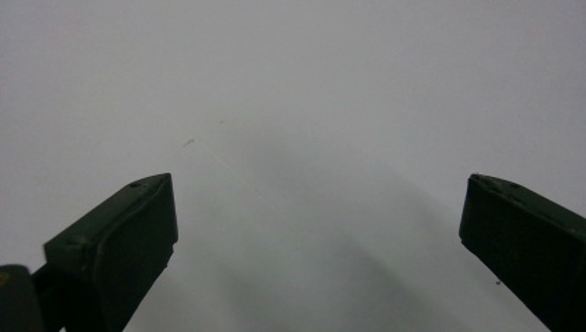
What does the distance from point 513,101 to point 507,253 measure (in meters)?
0.13

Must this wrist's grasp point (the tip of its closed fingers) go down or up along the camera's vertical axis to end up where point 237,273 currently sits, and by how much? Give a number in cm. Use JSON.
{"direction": "down", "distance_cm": 3.6}

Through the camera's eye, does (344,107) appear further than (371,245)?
Yes

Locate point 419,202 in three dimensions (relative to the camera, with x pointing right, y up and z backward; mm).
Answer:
(58, -17, -136)

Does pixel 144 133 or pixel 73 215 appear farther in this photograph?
pixel 144 133

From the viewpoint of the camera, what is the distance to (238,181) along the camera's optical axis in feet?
0.45

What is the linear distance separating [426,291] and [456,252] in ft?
0.07

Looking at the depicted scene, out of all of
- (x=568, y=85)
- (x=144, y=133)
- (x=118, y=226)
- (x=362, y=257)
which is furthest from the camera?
(x=568, y=85)

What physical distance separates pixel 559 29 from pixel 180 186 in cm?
26.5

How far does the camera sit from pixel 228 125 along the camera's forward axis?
0.15m

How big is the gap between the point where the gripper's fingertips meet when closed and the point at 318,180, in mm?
27

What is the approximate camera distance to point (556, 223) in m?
0.06

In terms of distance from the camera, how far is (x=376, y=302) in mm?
115

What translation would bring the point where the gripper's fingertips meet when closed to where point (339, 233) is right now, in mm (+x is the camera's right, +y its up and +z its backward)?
(11, -22, -15)

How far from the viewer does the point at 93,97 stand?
0.517 feet

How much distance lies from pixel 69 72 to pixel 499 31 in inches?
10.64

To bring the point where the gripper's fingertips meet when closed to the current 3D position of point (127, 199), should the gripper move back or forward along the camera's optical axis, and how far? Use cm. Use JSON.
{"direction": "back", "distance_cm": 4.2}

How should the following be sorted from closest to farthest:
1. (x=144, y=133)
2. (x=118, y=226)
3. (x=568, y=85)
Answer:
(x=118, y=226)
(x=144, y=133)
(x=568, y=85)

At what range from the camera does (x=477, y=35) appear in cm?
19.9

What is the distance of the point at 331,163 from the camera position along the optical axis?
0.14 m

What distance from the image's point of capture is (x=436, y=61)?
185 mm

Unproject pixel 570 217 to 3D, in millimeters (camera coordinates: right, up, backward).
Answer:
(61, -11, -66)

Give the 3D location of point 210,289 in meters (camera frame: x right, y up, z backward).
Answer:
(-0.031, -0.047, -0.114)

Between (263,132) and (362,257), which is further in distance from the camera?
(263,132)

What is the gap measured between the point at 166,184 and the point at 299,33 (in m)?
0.15

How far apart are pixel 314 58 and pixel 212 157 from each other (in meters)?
0.09

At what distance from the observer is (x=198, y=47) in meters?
0.18
